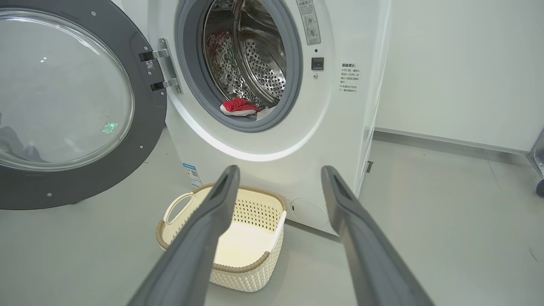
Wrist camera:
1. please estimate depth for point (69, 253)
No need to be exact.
~613 mm
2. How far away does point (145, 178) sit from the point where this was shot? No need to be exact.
~917 mm
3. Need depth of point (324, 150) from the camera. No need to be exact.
~430 mm
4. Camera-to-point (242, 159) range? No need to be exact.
~554 mm
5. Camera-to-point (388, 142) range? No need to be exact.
~965 mm
